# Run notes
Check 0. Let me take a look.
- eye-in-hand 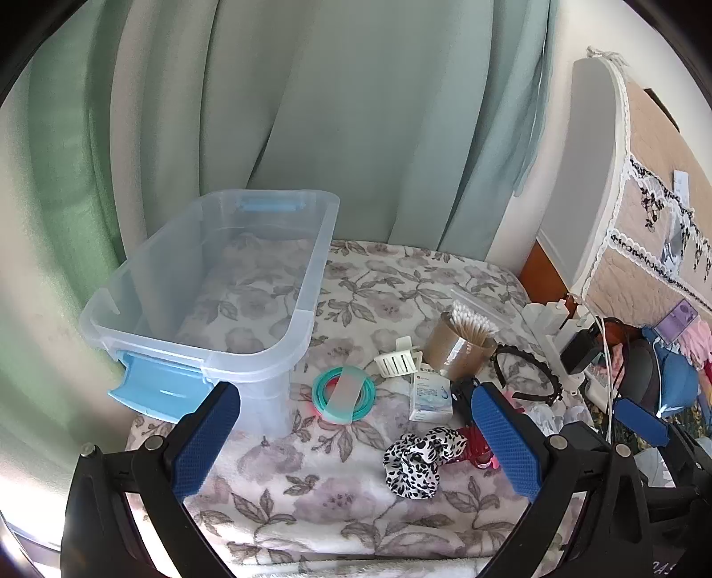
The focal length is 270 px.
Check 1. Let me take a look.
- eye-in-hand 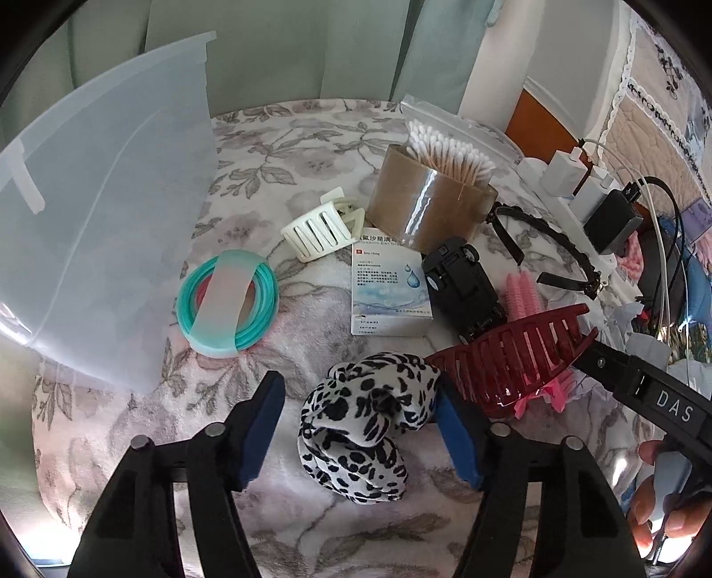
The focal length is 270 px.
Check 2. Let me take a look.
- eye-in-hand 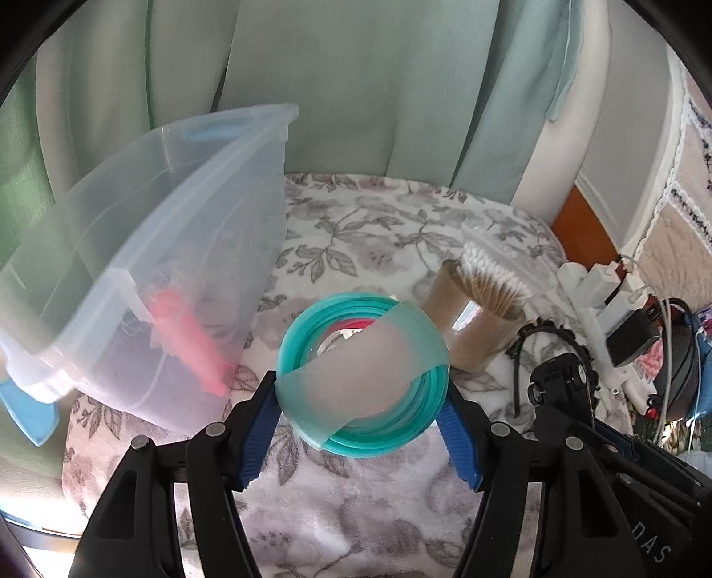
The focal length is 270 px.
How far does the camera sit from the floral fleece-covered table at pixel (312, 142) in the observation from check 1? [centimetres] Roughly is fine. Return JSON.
{"estimate_cm": 27}
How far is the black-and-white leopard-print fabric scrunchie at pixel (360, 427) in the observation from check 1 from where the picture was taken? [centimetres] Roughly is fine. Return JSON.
{"estimate_cm": 8}
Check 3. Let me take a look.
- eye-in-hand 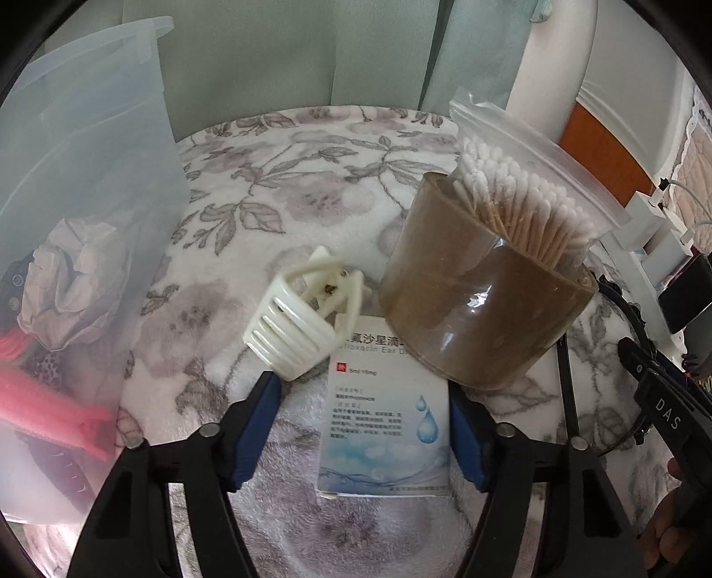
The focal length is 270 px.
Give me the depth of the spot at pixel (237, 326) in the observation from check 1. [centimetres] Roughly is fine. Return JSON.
{"estimate_cm": 13}
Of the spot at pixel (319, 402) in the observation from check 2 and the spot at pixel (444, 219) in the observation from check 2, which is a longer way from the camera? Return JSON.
{"estimate": "spot at pixel (444, 219) in the observation from check 2"}
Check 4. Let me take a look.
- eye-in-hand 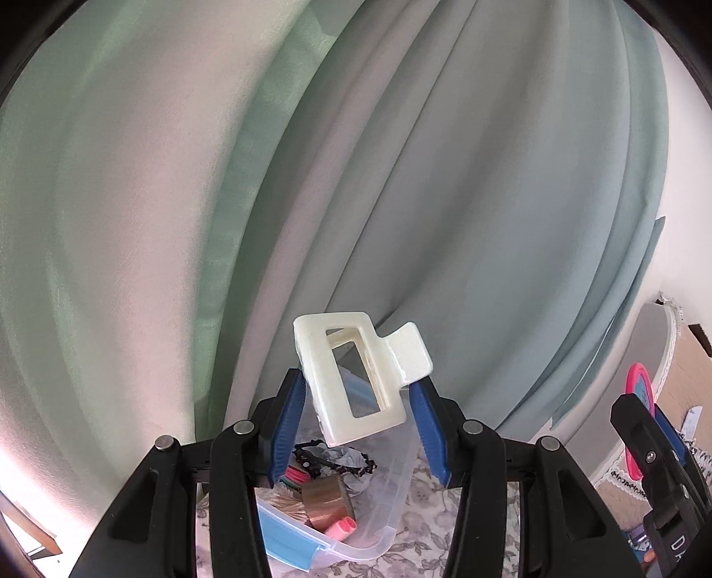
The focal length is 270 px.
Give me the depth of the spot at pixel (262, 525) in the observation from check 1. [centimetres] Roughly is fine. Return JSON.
{"estimate_cm": 10}
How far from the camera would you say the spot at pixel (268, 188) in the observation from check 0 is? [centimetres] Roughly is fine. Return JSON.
{"estimate_cm": 47}
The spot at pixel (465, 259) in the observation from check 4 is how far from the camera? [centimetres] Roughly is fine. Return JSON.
{"estimate_cm": 44}
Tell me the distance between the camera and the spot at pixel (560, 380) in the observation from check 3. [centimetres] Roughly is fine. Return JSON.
{"estimate_cm": 12}
